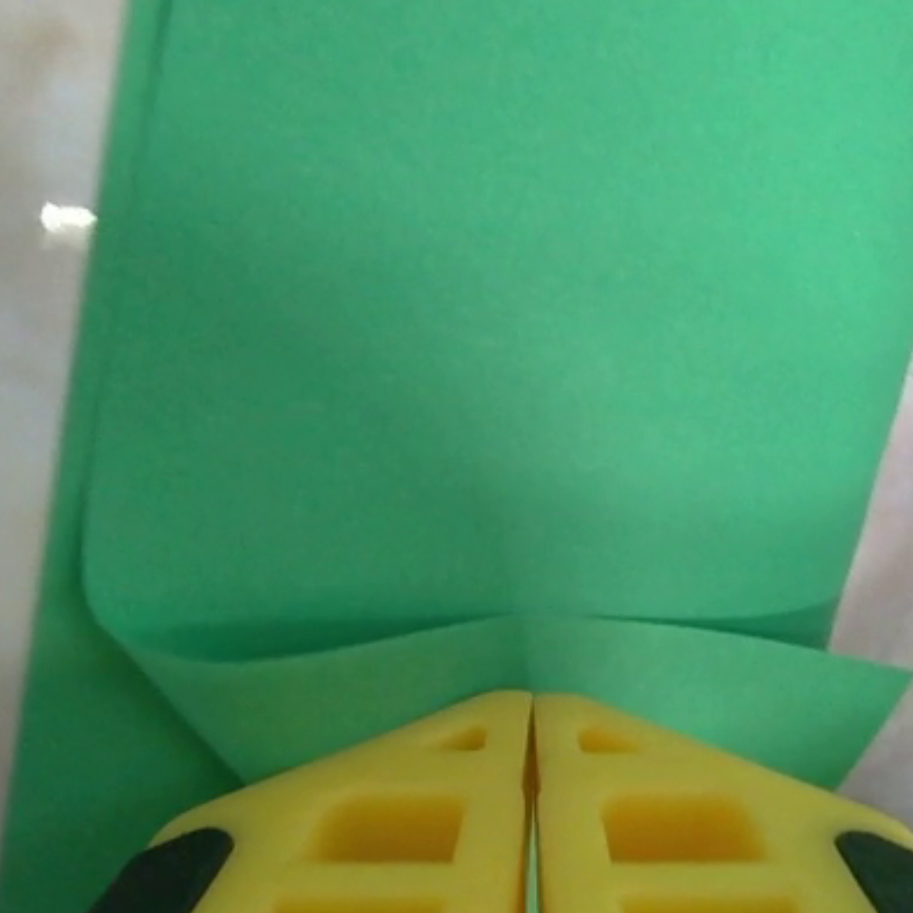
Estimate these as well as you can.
Question: Please tell me if, in the camera image, the end effector must shift up or down to be aimed at the thin bright green paper sheet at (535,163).
A: up
B: down
Answer: A: up

Question: If we only count the gripper's forward direction, how far is the thin bright green paper sheet from the fingertips?
A: 1.3cm
B: 2.6cm
Answer: A: 1.3cm

